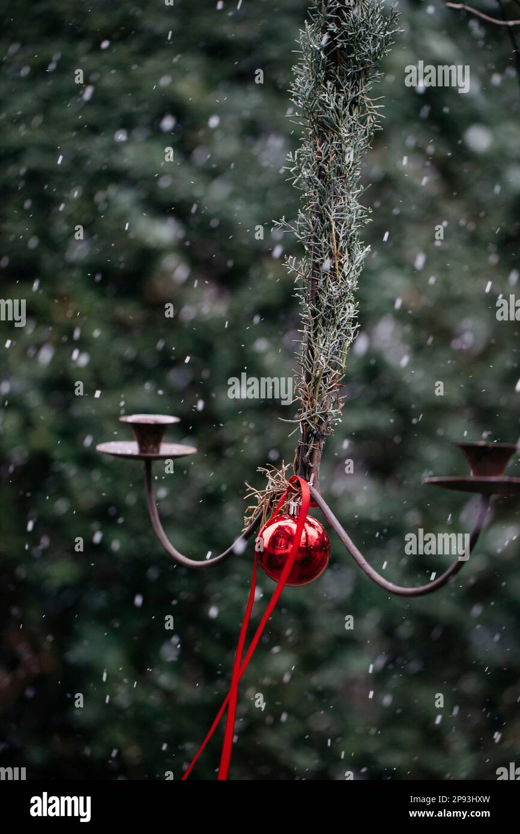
Quick one: depth of the rusty metal candle cup at [147, 440] in centimeters?
69.3 centimetres

What is the true 3D distance from the rusty metal candle cup at [147, 440] to the shiny red bauble at [282, 546] in centimeters?
15.3 centimetres

How far back from the lens is the shiny red bauble at [282, 546] in centimeters?
73.9 centimetres

distance from the red ribbon at [258, 633] to the spot at pixel [318, 252] in centimeters?
33.6 centimetres

From this vantage point, how far off is the red ribbon at [258, 633] in centimeters?
71.8 centimetres

Give me the depth of the spot at pixel [343, 123]. Report lengths in centimeters.
73.1 centimetres

